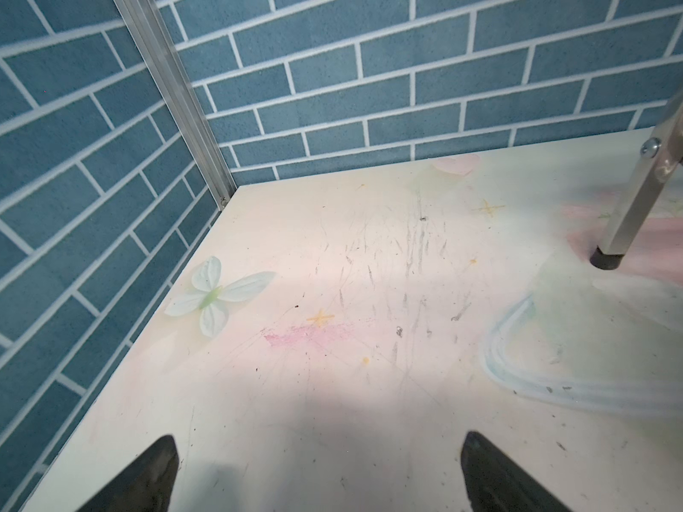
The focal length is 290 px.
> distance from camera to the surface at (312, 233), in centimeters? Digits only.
33.7
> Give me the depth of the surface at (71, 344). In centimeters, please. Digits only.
25.8
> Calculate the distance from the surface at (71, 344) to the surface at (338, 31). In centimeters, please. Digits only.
43.5
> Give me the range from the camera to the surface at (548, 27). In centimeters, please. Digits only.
34.4
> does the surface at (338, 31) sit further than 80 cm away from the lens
no
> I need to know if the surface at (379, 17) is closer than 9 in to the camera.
no
